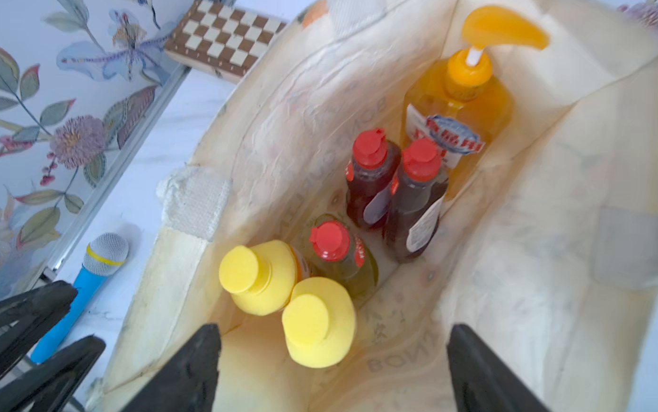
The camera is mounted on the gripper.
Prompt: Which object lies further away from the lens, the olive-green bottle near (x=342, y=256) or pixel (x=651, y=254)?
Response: the olive-green bottle near (x=342, y=256)

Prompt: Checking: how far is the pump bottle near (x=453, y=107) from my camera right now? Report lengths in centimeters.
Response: 26.5cm

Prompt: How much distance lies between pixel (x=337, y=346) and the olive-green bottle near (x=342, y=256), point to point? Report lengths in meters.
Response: 0.061m

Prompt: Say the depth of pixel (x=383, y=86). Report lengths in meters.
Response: 0.264m

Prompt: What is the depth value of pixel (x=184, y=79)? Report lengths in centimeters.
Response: 58.8cm

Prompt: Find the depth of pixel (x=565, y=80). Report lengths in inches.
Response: 8.2in

